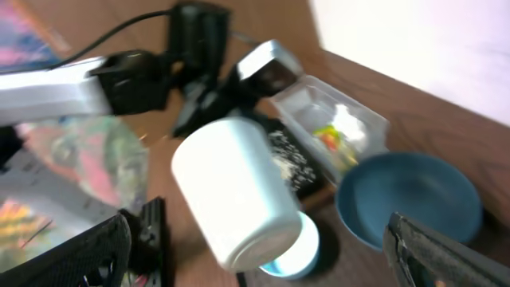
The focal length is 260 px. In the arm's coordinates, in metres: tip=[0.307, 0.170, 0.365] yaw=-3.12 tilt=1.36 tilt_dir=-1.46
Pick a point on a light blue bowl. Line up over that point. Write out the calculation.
Light blue bowl: at (298, 269)
Going straight down, the gripper lands: below the image
Gap right in the image: about -0.061 m
Gap up in the image: about 0.147 m
Image right, in the arm's axes = (cos(yaw), sin(yaw)) = (cos(-3.12), sin(-3.12)) = (-1.000, -0.022)
Image up, in the arm's axes = (-sin(yaw), cos(yaw)) = (0.022, -1.000)
Move = gap right * image right + gap up * image up = -0.061 * (-1.000, -0.022) + 0.147 * (0.022, -1.000) = (0.064, -0.146) m
New position = tip + move = (0.307, 0.170) + (0.064, -0.146) = (0.371, 0.024) m
Length of the move = sqrt(0.064^2 + (-0.146)^2) = 0.159 m
Already lined up (within 0.02 m)? 0.159 >= 0.02, so no
